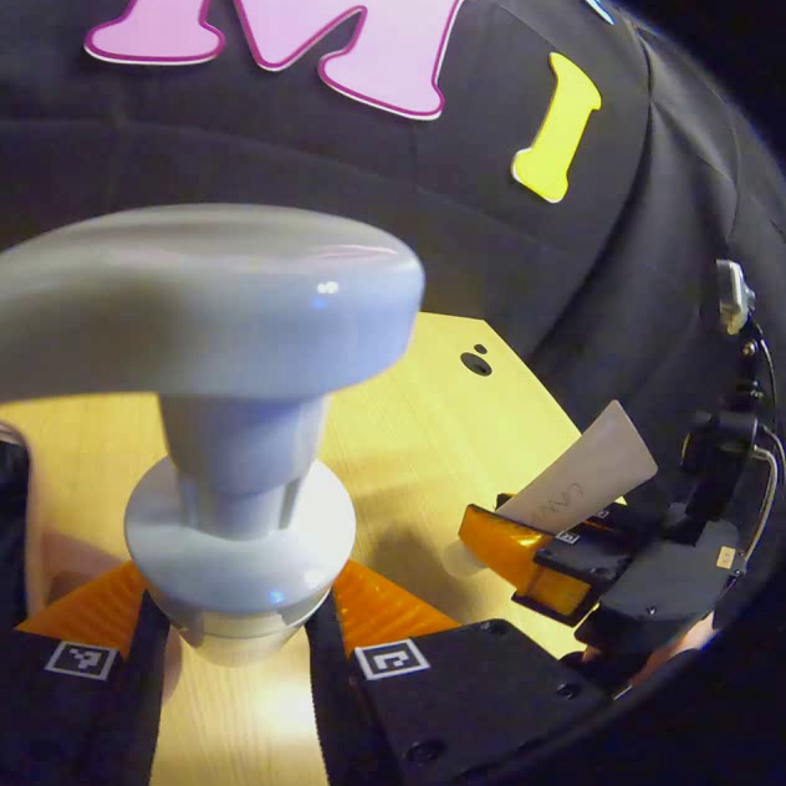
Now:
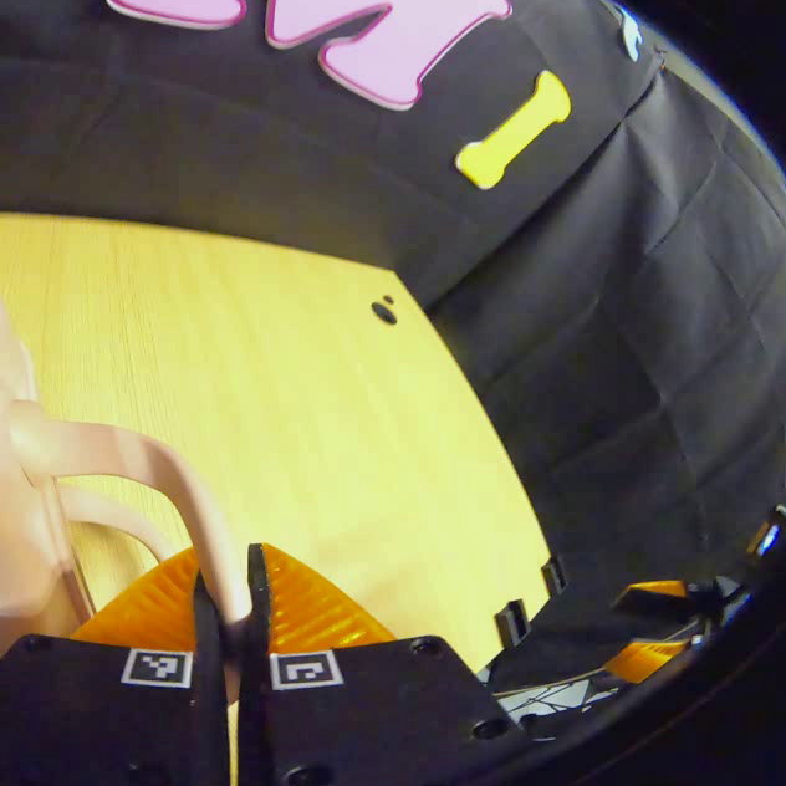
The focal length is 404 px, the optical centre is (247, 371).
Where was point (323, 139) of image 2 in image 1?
[359, 169]
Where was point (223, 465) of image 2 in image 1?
hidden
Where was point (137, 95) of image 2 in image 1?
[158, 145]
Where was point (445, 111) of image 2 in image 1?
[477, 115]
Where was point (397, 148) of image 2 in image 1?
[444, 168]
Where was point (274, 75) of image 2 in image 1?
[282, 102]
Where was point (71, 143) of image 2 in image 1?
[111, 201]
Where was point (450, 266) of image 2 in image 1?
[544, 304]
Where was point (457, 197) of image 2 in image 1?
[528, 218]
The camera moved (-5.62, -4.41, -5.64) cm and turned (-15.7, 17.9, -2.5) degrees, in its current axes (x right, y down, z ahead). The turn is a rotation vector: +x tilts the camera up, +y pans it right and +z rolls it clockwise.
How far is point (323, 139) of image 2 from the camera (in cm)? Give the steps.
Same point in image 1: (359, 169)
Lens distortion: too large to triangulate
Depth: about 34.9 cm
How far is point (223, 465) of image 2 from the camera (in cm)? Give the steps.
Same point in image 1: hidden, so can't triangulate
Depth: about 37.2 cm
